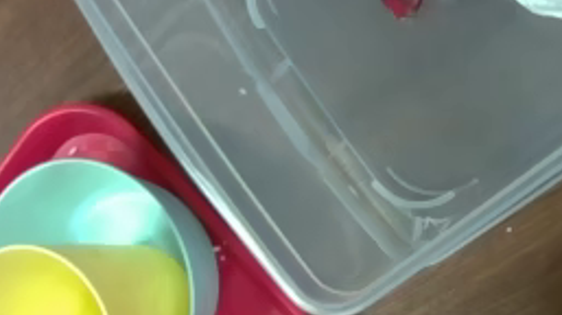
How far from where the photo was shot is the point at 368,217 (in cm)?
32.6

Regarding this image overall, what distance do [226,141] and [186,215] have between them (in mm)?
103

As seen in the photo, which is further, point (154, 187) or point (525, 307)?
point (154, 187)

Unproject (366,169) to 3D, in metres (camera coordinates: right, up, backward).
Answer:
(0.041, -0.006, -0.333)

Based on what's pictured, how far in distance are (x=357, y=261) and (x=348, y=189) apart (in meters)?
0.066

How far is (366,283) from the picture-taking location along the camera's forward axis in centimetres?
24.4

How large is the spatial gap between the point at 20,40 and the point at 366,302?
10.78 inches

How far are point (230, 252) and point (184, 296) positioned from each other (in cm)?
3.4

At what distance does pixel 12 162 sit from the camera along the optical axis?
0.404m

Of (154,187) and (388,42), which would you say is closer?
(388,42)

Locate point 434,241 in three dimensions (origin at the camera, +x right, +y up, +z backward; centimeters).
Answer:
(5.1, -2.8, -22.9)

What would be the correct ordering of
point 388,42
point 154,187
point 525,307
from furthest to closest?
point 154,187 → point 388,42 → point 525,307

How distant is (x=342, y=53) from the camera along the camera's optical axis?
338 millimetres

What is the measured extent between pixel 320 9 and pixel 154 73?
0.108 meters

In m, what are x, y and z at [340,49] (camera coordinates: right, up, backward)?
(0.029, 0.050, -0.339)

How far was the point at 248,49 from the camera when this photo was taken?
35.4cm

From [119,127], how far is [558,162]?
24.3 centimetres

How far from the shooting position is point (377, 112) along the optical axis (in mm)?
331

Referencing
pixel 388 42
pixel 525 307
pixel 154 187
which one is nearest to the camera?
pixel 525 307

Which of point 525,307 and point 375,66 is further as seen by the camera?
point 375,66

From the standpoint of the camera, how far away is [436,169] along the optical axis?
318 mm

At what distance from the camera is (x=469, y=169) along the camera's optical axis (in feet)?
1.024

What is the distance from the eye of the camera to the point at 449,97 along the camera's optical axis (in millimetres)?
317
